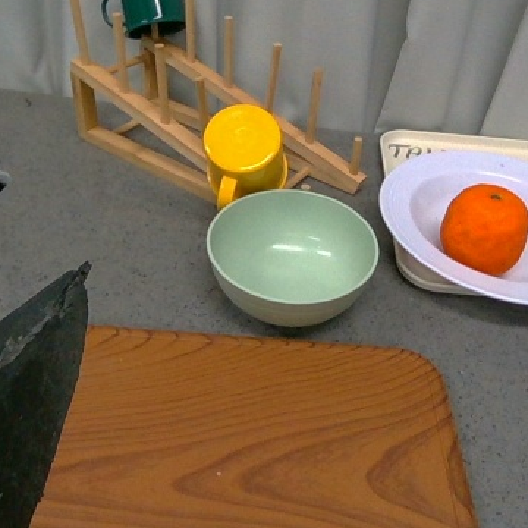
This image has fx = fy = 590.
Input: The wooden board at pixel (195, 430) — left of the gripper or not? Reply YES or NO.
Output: YES.
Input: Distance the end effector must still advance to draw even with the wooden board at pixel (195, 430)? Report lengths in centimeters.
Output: 16.9 centimeters.
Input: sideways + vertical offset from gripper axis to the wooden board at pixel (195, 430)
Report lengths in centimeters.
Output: Left 5.9 centimeters and down 25.8 centimeters.
